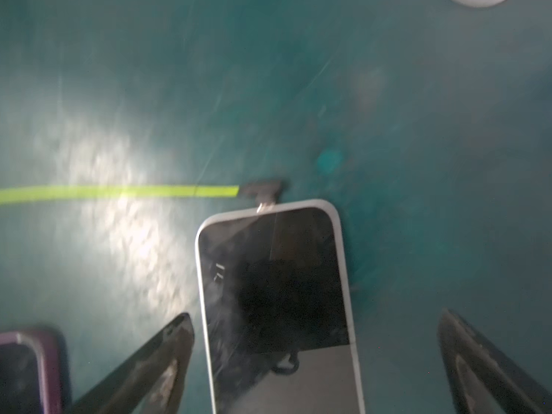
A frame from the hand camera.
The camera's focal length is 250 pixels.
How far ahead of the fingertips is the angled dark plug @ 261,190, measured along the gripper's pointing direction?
About 6cm
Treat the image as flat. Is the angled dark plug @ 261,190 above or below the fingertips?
Above
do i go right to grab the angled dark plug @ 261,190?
No
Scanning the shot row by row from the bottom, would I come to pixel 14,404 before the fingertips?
Yes
